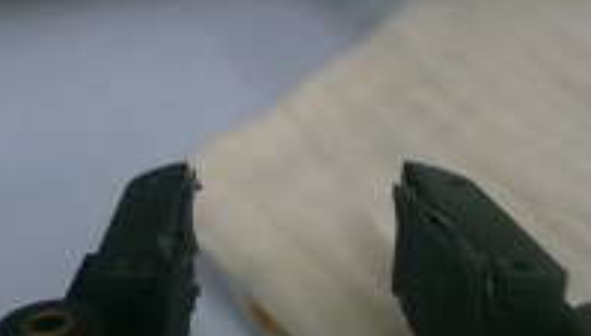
Q: What's the depth to the spot at <212, 165>?
A: 15.6 cm
B: 7.1 cm
A: A
Q: The spot at <161, 301> closer than the cloth at <574, 90>?
A: No
B: Yes
A: B
Q: From the camera's point of view, which is nearer: the spot at <544, 34> or the spot at <366, 212>?
A: the spot at <366, 212>
B: the spot at <544, 34>
A: A
Q: which one is more distant the spot at <372, 307> or the spot at <227, 55>
A: the spot at <372, 307>
B: the spot at <227, 55>
A: B
